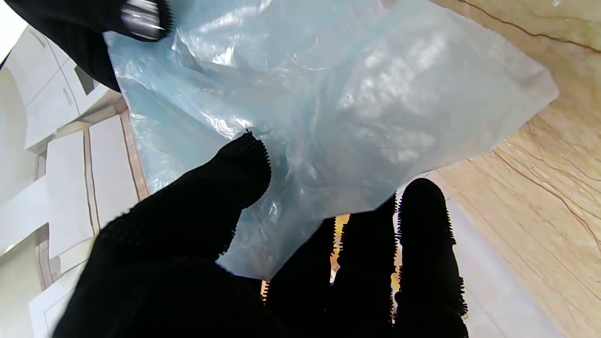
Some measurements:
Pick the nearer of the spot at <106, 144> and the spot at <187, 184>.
spot at <187, 184>
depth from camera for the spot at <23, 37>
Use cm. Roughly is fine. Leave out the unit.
89
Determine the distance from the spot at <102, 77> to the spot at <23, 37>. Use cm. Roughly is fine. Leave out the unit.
121
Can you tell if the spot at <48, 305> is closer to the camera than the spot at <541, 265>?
No
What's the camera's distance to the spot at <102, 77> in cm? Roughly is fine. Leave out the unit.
15
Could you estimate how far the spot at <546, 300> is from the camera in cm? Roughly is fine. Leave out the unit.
31
